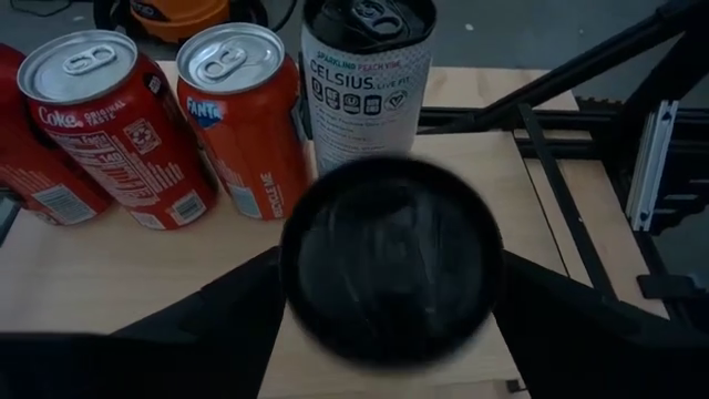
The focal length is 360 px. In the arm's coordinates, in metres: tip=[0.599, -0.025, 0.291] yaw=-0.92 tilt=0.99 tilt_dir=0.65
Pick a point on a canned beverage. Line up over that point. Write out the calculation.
Canned beverage: pixel (388, 255)
Where the gripper would land: (389, 265)
Offset right in the image ≈ -0.002 m
Offset up in the image ≈ -0.007 m, after correcting for the viewing angle (in raw pixels, the point is above the landing spot)
Image right, in the arm's axes = (cos(yaw), sin(yaw)) = (cos(-0.92), sin(-0.92)) = (0.606, -0.796)
Image up, in the arm's axes = (-sin(yaw), cos(yaw)) = (0.796, 0.606)
Move = offset right × image right + offset up × image up = -0.002 × (0.606, -0.796) + (-0.007) × (0.796, 0.606) = (-0.007, -0.003) m
Target = tip + move = (0.599, -0.025) + (-0.007, -0.003) = (0.592, -0.028) m
Length of the move = √((-0.007)² + (-0.003)²) = 0.008 m
Already lined up (within 0.02 m)? 0.008 < 0.02, so yes
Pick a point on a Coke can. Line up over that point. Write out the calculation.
Coke can: pixel (101, 123)
Where the gripper would land: (389, 265)
Offset right in the image ≈ -0.133 m
Offset up in the image ≈ 0.083 m
Image right, in the arm's axes = (cos(yaw), sin(yaw)) = (cos(-0.92), sin(-0.92)) = (0.606, -0.796)
Image up, in the arm's axes = (-sin(yaw), cos(yaw)) = (0.796, 0.606)
Move = offset right × image right + offset up × image up = -0.133 × (0.606, -0.796) + 0.083 × (0.796, 0.606) = (-0.015, 0.156) m
Target = tip + move = (0.599, -0.025) + (-0.015, 0.156) = (0.584, 0.131) m
Length of the move = √((-0.015)² + 0.156²) = 0.157 m
Already lined up (within 0.02 m)? 0.157 ≥ 0.02, so no
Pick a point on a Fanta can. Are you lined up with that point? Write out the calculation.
Fanta can: pixel (249, 111)
Where the gripper would land: (389, 265)
Offset right in the image ≈ -0.063 m
Offset up in the image ≈ 0.092 m
Image right, in the arm's axes = (cos(yaw), sin(yaw)) = (cos(-0.92), sin(-0.92)) = (0.606, -0.796)
Image up, in the arm's axes = (-sin(yaw), cos(yaw)) = (0.796, 0.606)
Move = offset right × image right + offset up × image up = -0.063 × (0.606, -0.796) + 0.092 × (0.796, 0.606) = (0.035, 0.106) m
Target = tip + move = (0.599, -0.025) + (0.035, 0.106) = (0.634, 0.081) m
Length of the move = √(0.035² + 0.106²) = 0.112 m
Lined up (within 0.02 m)? 0.112 ≥ 0.02, so no
